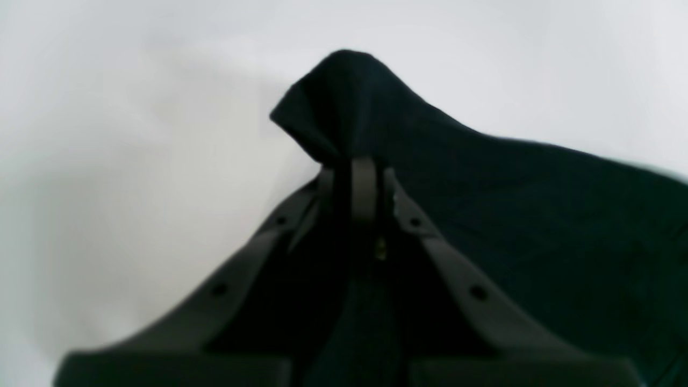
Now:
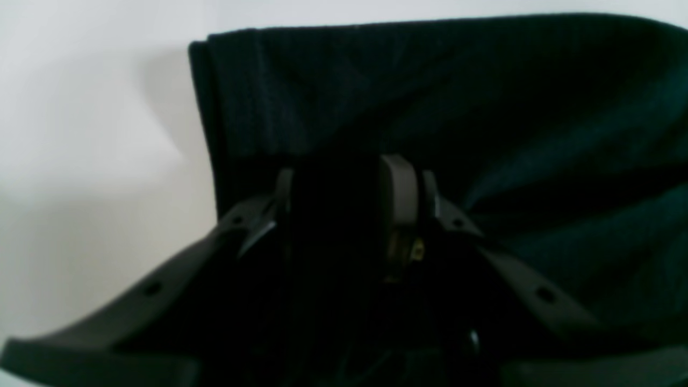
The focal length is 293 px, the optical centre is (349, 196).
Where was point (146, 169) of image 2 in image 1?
out of view
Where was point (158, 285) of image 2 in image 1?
on the gripper
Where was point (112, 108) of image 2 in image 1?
out of view
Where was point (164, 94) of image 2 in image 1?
out of view
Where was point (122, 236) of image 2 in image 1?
out of view
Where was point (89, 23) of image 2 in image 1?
out of view
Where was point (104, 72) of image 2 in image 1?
out of view
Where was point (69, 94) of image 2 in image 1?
out of view
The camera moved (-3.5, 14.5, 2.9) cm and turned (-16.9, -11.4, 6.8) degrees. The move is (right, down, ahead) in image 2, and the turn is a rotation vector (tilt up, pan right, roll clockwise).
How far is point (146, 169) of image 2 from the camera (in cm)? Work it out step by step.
Same point in image 1: out of view, so can't triangulate
Estimated depth ≈ 13.1 cm
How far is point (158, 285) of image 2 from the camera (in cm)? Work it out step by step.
Same point in image 1: it moves with the camera, so can't triangulate
Estimated depth ≈ 6.3 cm
